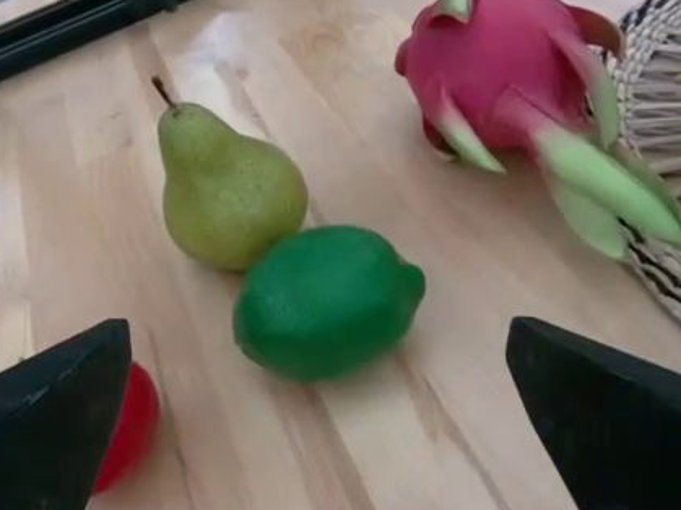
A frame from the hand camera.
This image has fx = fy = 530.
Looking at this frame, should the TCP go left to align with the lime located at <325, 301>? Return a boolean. false
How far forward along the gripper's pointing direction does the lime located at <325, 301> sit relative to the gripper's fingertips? 3.8 in
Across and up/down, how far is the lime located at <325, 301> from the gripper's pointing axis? 0.5 in to the right, 1.6 in down
